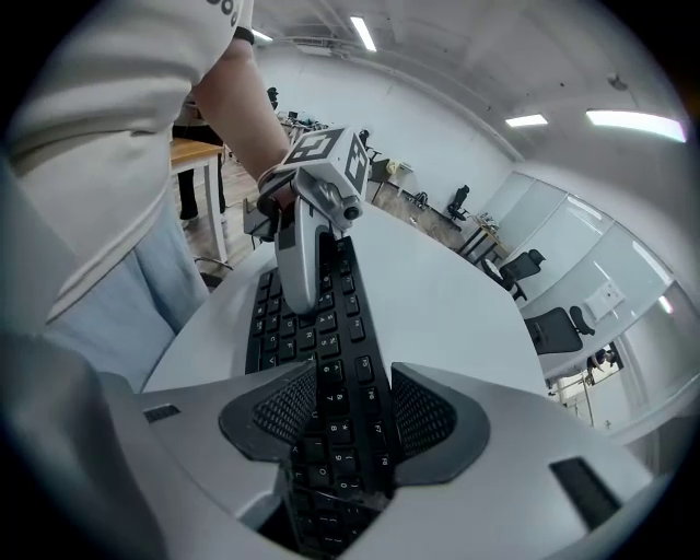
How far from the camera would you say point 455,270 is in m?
0.51

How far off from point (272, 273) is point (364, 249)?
22.8cm

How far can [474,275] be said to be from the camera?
1.855ft

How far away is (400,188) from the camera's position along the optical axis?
413.8 centimetres

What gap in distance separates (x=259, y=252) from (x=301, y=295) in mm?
171

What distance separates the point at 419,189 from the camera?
4.15 meters

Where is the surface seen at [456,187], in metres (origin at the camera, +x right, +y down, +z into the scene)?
(2.957, -2.652, 3.775)

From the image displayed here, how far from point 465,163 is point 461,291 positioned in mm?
5089

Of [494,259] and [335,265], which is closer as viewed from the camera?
[335,265]

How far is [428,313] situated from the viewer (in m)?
0.32

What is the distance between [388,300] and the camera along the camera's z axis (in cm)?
30.2

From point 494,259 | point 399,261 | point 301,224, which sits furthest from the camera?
point 494,259

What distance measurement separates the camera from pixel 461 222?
428.5 centimetres

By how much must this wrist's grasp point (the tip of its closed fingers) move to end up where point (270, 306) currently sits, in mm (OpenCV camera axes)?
(-78, -27, 59)

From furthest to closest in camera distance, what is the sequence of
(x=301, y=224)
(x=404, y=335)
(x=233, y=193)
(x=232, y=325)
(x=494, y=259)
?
(x=494, y=259) → (x=233, y=193) → (x=404, y=335) → (x=232, y=325) → (x=301, y=224)

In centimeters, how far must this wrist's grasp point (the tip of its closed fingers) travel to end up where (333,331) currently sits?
3.0

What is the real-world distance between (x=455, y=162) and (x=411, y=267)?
5.08 meters

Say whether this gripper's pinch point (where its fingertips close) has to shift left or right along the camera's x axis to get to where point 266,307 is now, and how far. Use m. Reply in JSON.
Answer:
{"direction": "left", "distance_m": 0.085}

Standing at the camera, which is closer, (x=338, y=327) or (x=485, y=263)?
(x=338, y=327)

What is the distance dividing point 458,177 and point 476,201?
2.912 feet

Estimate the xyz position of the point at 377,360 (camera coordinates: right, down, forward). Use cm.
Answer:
(2.0, 5.6, 11.1)

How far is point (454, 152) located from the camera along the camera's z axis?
10.620 feet

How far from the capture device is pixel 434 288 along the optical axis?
0.39 metres

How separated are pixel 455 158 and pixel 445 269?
4.97 metres

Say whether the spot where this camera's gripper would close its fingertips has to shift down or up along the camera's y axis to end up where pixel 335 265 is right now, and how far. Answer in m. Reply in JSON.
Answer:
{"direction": "up", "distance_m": 0.071}

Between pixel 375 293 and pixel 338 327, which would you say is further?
pixel 375 293

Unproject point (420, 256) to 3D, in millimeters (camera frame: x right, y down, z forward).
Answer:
(204, -76, 457)
